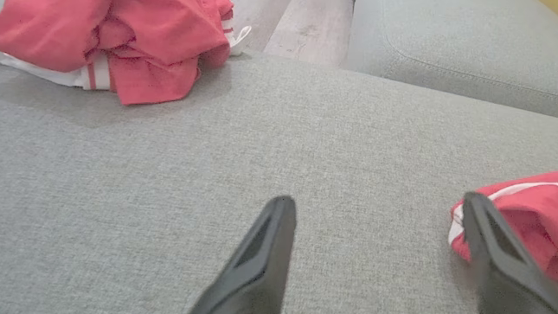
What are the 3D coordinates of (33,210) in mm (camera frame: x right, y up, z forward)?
(-123, -28, 244)

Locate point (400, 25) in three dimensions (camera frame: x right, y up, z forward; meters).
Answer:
(0.208, 0.230, 0.716)

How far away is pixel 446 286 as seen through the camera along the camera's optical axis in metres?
0.213

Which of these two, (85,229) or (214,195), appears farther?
(214,195)

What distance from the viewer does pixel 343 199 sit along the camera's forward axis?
10.35 inches

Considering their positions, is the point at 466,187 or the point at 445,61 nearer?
the point at 466,187

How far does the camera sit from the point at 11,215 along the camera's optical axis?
24.1 centimetres

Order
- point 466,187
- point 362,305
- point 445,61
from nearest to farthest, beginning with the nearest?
1. point 362,305
2. point 466,187
3. point 445,61

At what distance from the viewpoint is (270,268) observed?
0.086m

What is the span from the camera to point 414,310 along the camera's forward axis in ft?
0.663

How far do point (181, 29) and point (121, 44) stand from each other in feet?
0.134

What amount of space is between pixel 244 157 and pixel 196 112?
0.065 meters

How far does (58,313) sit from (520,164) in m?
0.315

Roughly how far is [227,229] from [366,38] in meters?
0.630

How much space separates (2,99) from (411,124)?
300 millimetres

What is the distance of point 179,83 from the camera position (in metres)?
0.339

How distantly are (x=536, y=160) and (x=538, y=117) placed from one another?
0.127 m

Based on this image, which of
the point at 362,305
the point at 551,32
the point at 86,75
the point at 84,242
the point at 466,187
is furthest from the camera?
the point at 551,32

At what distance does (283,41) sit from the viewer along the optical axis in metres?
1.492

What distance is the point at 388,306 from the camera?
203 millimetres

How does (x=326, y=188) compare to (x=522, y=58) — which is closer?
(x=326, y=188)

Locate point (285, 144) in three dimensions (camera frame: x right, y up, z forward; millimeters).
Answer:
(5, 9, 305)

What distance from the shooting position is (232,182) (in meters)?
0.268
